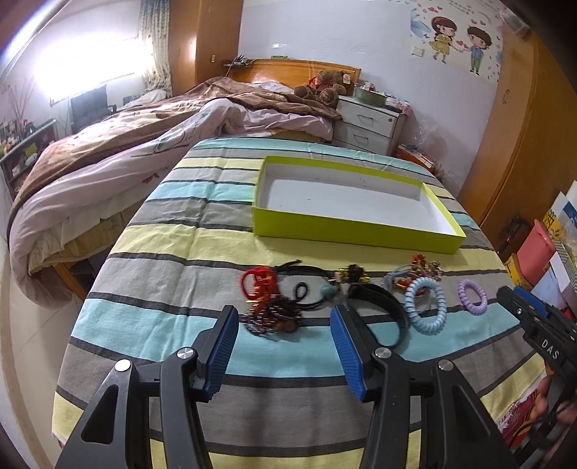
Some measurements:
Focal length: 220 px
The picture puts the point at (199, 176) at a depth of 0.309 m.
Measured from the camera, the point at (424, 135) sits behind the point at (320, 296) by 1.042 m.
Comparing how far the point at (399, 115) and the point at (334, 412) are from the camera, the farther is the point at (399, 115).
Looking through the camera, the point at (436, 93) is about 1.019 m away.
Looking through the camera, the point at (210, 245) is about 0.212 m away.
